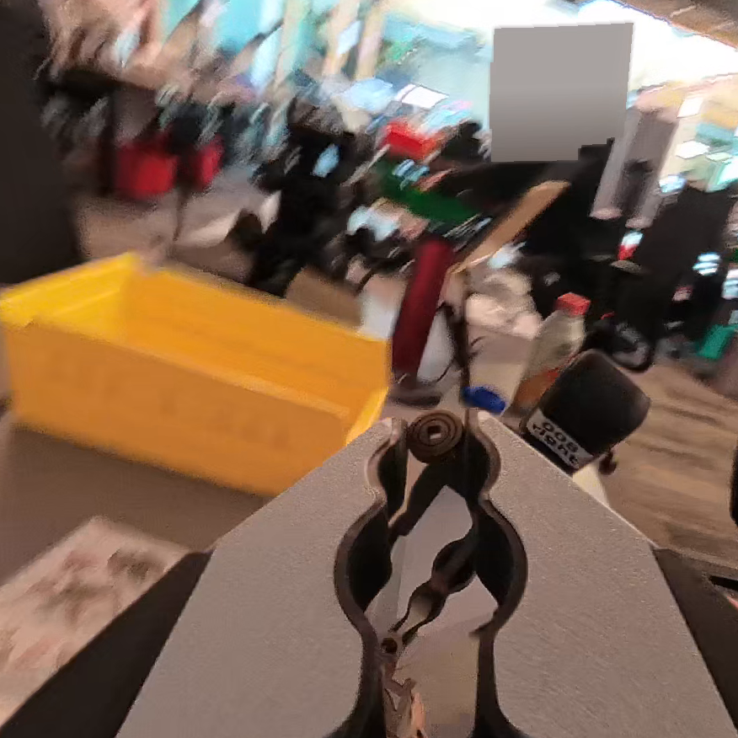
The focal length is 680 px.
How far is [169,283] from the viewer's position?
0.750 metres

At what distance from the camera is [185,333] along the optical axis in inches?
29.90

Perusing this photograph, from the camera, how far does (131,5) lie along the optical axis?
463.3cm

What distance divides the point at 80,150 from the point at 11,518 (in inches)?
205.21

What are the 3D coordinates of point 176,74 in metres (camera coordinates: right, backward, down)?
(-1.139, -4.754, -1.728)

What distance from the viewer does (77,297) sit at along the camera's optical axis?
26.62 inches

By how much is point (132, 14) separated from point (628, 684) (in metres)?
5.168

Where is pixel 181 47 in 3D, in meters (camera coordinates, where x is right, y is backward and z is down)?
(-1.049, -4.534, -1.795)

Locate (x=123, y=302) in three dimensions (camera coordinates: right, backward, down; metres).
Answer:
(-0.247, -0.757, -0.055)

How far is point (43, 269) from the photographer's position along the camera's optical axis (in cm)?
121.4

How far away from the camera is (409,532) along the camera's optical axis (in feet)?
1.078

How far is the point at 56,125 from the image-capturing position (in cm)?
491.8

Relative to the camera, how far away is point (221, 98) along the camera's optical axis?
16.185 ft

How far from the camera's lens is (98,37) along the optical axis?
4.323 m
